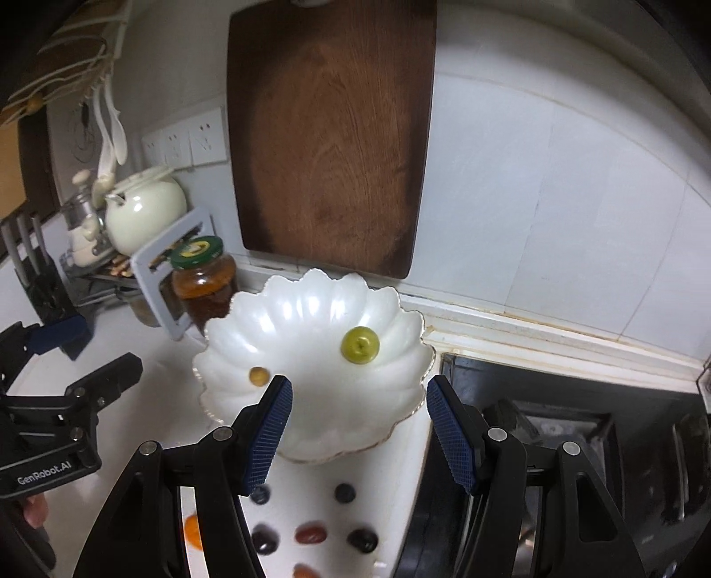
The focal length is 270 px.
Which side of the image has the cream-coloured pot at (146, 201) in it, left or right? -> left
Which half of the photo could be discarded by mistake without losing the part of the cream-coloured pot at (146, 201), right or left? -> right
